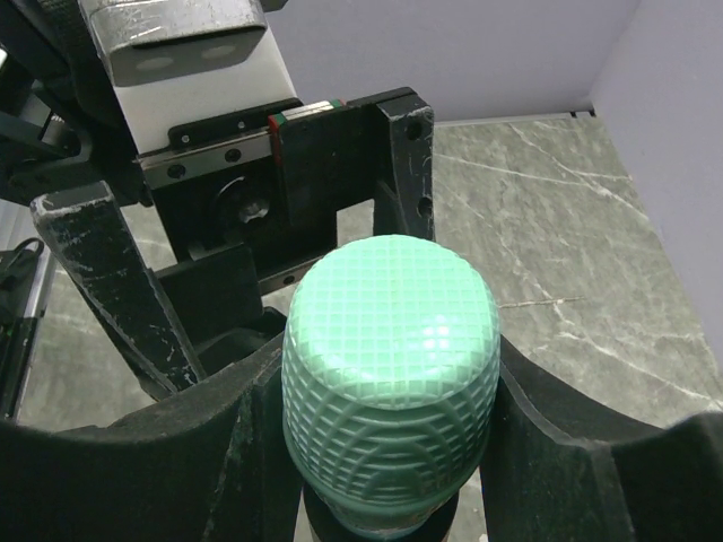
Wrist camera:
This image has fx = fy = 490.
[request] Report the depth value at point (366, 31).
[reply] Along the camera's viewing axis, point (366, 31) is 58.9 centimeters out.
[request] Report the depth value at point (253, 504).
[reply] Along the camera's viewing axis, point (253, 504) is 8.8 centimeters out.
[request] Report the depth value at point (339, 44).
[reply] Along the camera's viewing axis, point (339, 44) is 60.1 centimeters out.
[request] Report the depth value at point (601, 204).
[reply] Along the camera's viewing axis, point (601, 204) is 59.6 centimeters out.
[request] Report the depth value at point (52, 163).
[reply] Along the camera's viewing axis, point (52, 163) is 24.2 centimeters out.
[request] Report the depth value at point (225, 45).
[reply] Along the camera's viewing axis, point (225, 45) is 14.6 centimeters out.
